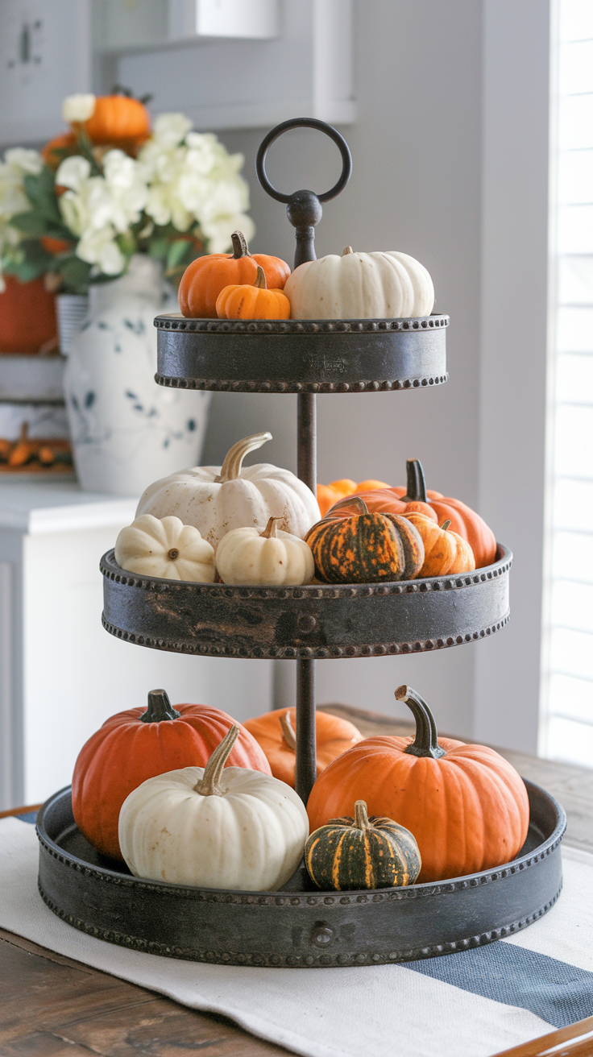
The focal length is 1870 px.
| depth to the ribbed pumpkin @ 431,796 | 1218 millimetres |
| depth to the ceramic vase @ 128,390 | 2254 millimetres |
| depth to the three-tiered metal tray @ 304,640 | 1172 millimetres |
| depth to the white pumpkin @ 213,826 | 1177 millimetres |
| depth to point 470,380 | 2082 millimetres |
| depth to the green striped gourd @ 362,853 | 1177 millimetres |
